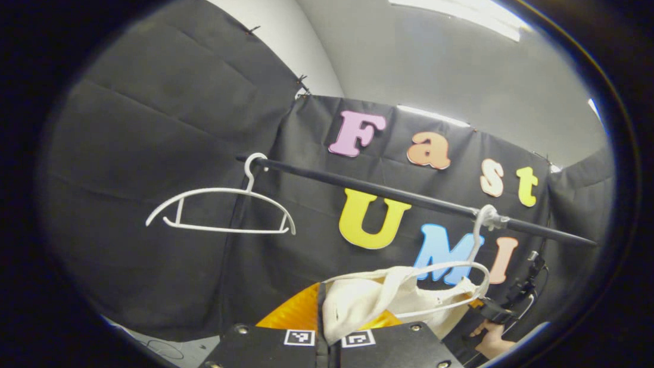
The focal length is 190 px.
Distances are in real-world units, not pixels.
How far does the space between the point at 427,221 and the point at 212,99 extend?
49.84 inches

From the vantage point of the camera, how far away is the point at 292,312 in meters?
0.093

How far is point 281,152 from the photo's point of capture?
111.6cm

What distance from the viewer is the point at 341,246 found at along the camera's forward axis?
2.927 feet

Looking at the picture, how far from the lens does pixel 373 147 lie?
101.9 cm

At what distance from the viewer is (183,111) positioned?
595 mm

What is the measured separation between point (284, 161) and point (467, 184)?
3.463 ft

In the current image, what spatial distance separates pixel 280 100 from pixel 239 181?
0.687 m

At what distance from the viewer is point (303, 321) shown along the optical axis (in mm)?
84

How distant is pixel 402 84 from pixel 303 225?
244.2 centimetres

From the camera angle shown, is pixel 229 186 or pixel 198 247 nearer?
pixel 198 247

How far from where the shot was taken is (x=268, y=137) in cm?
115.2

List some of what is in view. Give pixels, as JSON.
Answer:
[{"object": "white hanger", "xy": [487, 277]}]

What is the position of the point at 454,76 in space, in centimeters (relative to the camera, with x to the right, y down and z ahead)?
(148.9, -144.2, 150.1)

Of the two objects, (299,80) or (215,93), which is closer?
(215,93)

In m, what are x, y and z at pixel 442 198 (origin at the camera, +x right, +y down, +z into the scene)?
(0.597, 0.082, 0.851)

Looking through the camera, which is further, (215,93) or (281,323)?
(215,93)

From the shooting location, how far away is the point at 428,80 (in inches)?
71.58
